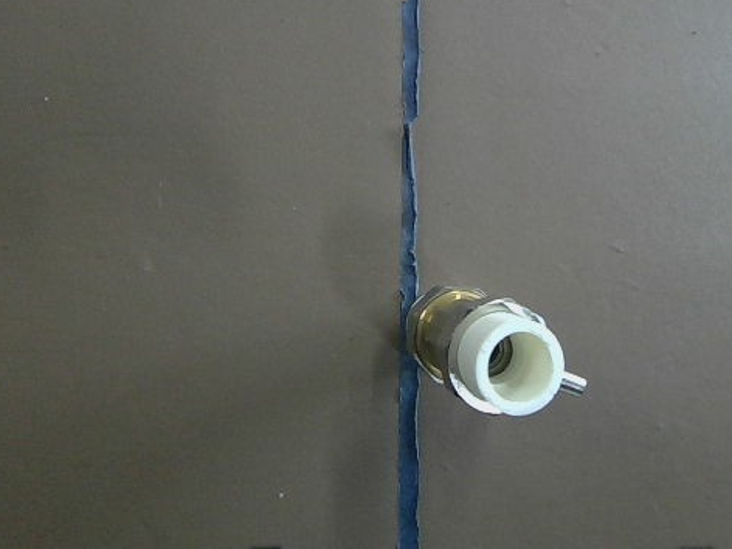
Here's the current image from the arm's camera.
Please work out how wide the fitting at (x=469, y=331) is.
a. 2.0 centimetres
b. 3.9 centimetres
b
